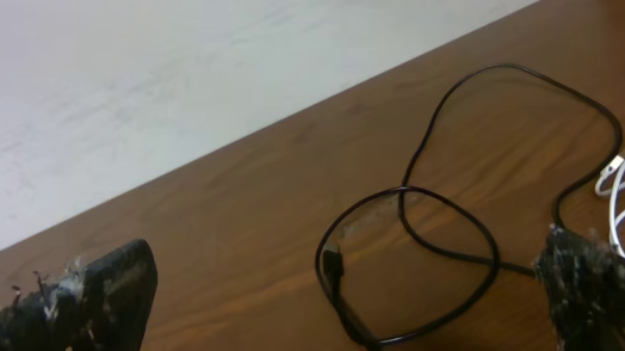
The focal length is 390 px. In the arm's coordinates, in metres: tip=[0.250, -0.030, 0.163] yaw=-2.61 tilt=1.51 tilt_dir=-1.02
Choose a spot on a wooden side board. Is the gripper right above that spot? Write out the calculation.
Wooden side board: pixel (233, 217)
Where the gripper would land: below the image
Error right in the image ≈ -0.194 m
Error up in the image ≈ 0.282 m
Image right, in the arm's axes = (cos(yaw), sin(yaw)) = (cos(-2.61), sin(-2.61)) = (-0.862, -0.507)
Image up, in the arm's axes = (-sin(yaw), cos(yaw)) = (0.507, -0.862)
Move = error right * image right + error up * image up = -0.194 * (-0.862, -0.507) + 0.282 * (0.507, -0.862) = (0.310, -0.145) m
Goal = tip + move = (0.250, -0.030) + (0.310, -0.145) = (0.560, -0.175) m
Length of the move = sqrt(0.310^2 + (-0.145)^2) = 0.342 m
Lined up (within 0.02 m)? 0.342 >= 0.02, so no
